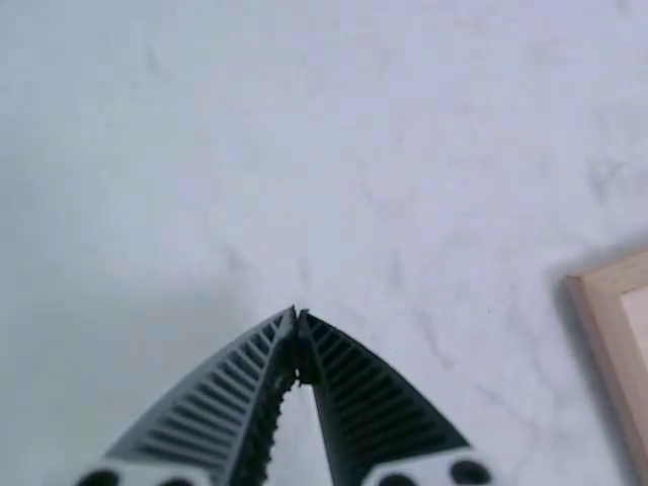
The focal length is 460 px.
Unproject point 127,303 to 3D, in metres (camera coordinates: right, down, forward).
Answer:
(-0.063, 0.019, 0.147)

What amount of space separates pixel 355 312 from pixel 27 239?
0.354 ft

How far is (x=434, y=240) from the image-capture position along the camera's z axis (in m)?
0.146

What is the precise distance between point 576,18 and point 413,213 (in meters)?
0.080

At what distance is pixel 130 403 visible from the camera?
0.147 metres

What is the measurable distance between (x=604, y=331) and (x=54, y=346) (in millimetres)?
174

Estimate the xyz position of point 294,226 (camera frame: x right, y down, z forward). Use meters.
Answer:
(-0.010, -0.006, 0.146)

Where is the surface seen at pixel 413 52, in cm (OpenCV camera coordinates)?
(2.8, -6.1, 14.6)

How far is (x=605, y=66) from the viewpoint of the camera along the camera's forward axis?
0.145 metres

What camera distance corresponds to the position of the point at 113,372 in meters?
0.147

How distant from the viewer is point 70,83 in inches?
5.79

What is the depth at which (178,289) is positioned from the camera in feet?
0.481

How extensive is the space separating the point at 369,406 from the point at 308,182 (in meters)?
0.076

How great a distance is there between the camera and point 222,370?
101 millimetres

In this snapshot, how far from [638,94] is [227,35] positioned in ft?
0.433

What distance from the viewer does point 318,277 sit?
0.480ft

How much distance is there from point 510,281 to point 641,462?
0.236ft

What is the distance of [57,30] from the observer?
0.147 metres
